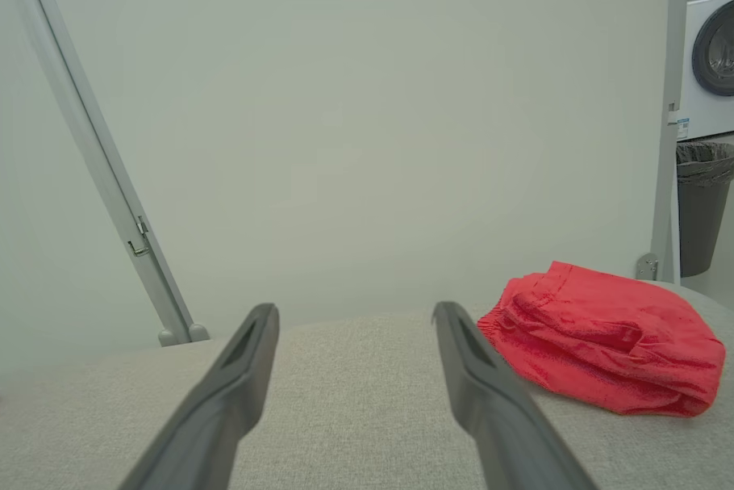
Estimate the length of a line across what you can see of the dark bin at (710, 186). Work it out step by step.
True size ≈ 32.2 cm
Edge pixels: (710, 142), (710, 265)
Size in the image = 265 - 142 = 123 px
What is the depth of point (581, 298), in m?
0.313
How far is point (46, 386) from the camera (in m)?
0.496
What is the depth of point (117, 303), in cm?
84.7
